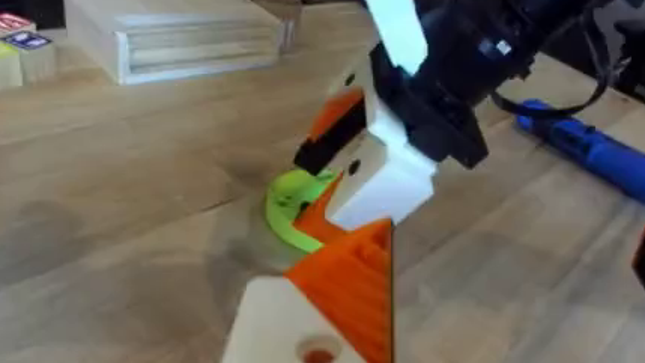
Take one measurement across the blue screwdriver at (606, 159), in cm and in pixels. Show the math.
Physical size ~ 4.3 cm
Opposite edges: (598, 176), (616, 141)
Apparent size = sqrt((616 - 598)**2 + (176 - 141)**2) = 39 px
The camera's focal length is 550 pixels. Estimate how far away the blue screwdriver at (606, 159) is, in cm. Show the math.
Distance = focal length * physical size / apparent size = 550 * 4.3 / 39 = 60.6 cm
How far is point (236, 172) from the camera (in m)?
0.47
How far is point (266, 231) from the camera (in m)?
0.42
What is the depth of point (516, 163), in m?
0.62
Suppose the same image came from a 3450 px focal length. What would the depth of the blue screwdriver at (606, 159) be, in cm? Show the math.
Distance = focal length * physical size / apparent size = 3450 * 4.3 / 39 = 380.4 cm
